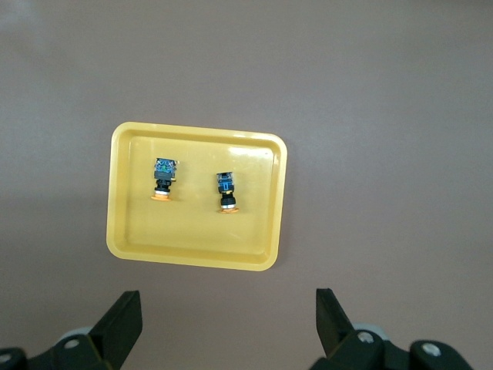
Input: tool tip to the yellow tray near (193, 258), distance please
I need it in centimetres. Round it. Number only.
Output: 43
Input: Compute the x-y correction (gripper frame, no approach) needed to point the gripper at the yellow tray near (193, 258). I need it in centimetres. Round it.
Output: left 9; down 13
